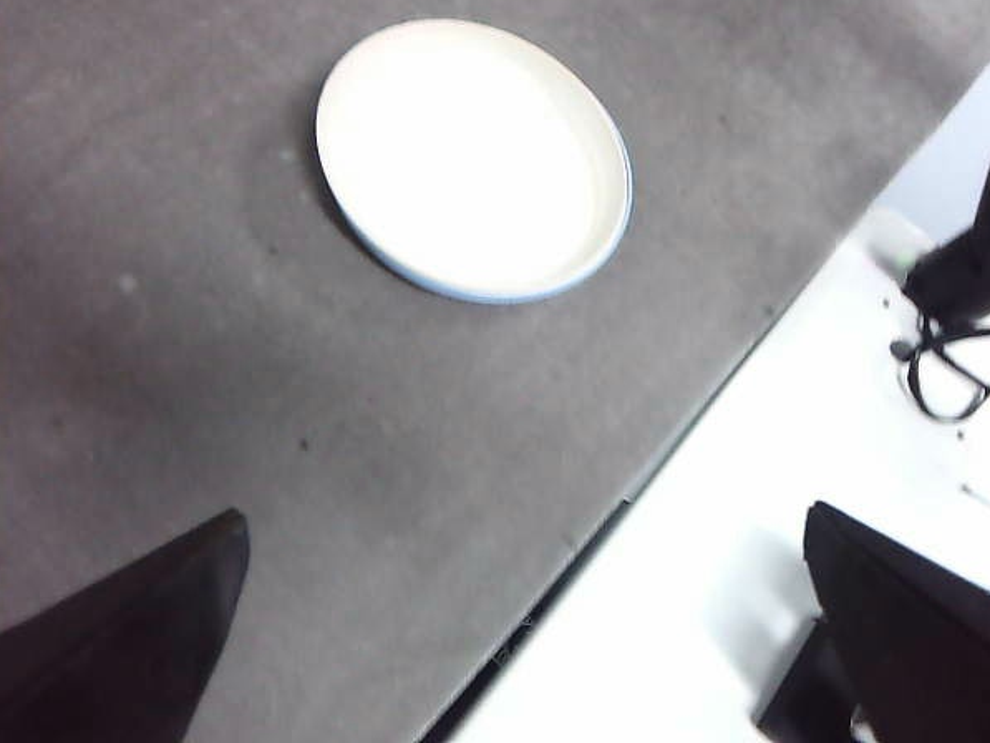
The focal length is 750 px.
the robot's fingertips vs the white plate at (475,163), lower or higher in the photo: lower
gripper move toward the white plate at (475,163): left by 38 mm, up by 9 mm and forward by 414 mm
